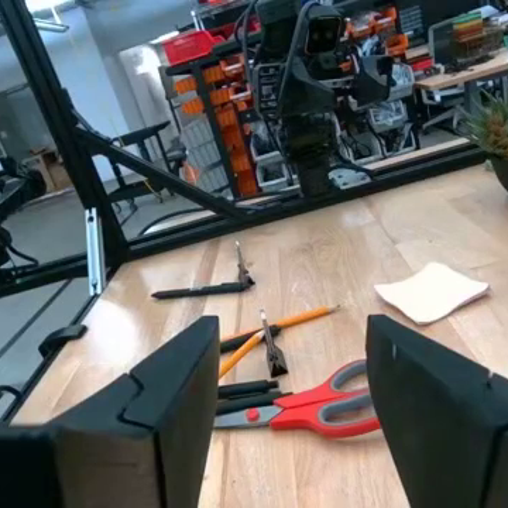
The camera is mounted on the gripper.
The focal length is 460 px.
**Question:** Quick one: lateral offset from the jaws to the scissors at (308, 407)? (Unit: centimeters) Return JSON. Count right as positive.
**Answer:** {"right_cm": 3.5}

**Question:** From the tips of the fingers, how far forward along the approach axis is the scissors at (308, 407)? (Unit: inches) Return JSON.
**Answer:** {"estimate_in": 6.7}

